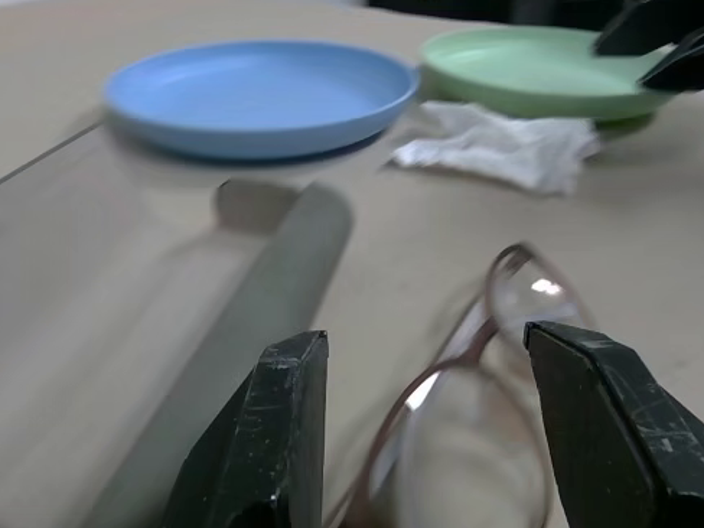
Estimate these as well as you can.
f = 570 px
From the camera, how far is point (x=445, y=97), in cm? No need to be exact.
40 centimeters from the camera.

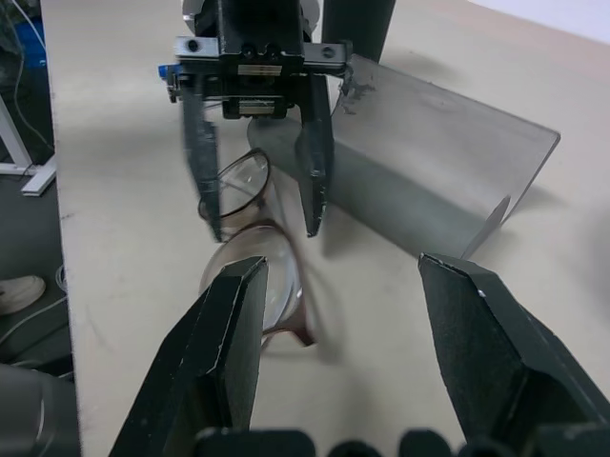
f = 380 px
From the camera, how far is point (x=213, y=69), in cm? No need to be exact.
16 centimeters from the camera.

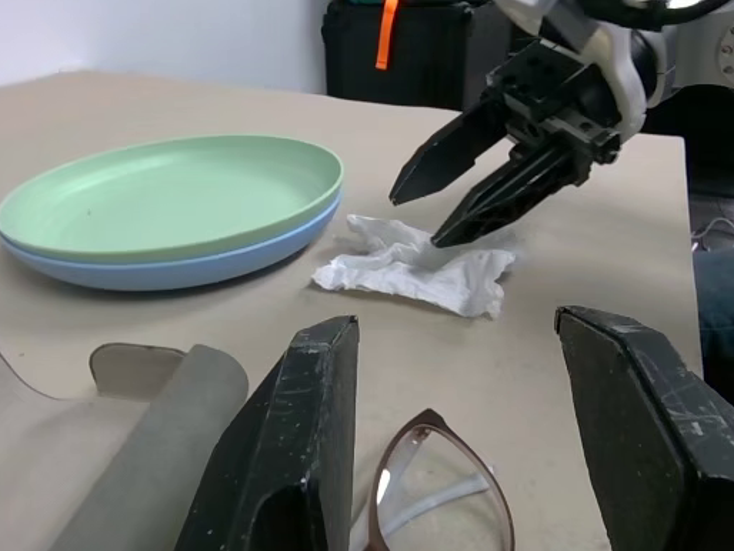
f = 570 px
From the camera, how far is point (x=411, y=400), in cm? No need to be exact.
22 centimeters from the camera.

